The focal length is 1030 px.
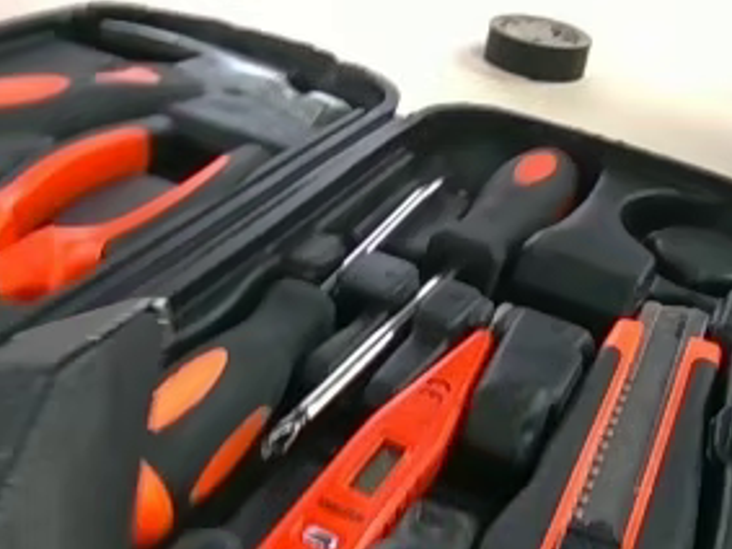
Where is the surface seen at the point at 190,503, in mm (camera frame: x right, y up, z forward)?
(-33, -43, 194)

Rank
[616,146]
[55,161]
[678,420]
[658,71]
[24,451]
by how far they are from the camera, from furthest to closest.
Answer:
[658,71] → [616,146] → [55,161] → [678,420] → [24,451]

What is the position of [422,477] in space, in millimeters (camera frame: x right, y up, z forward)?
(12, -41, 204)

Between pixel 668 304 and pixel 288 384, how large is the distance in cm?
11.4

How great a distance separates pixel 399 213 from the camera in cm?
29.4

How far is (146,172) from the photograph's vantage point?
297mm

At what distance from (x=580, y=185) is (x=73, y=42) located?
18.7 centimetres

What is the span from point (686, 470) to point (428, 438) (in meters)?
0.055

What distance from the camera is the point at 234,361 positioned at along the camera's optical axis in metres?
0.219

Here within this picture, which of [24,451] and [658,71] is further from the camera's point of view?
[658,71]

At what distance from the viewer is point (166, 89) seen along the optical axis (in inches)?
12.92

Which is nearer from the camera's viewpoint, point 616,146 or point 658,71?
point 616,146

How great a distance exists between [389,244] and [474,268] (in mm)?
25

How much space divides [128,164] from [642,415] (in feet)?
0.521

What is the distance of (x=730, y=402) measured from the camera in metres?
0.229

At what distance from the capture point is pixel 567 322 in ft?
0.815

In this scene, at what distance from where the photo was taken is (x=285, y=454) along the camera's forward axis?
0.702 ft

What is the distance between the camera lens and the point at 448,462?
0.218m

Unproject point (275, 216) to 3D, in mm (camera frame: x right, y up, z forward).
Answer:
(-23, 15, 266)

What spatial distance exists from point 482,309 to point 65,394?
0.591 ft

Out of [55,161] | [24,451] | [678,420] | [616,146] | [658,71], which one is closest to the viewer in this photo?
[24,451]

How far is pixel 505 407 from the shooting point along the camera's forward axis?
0.220 m
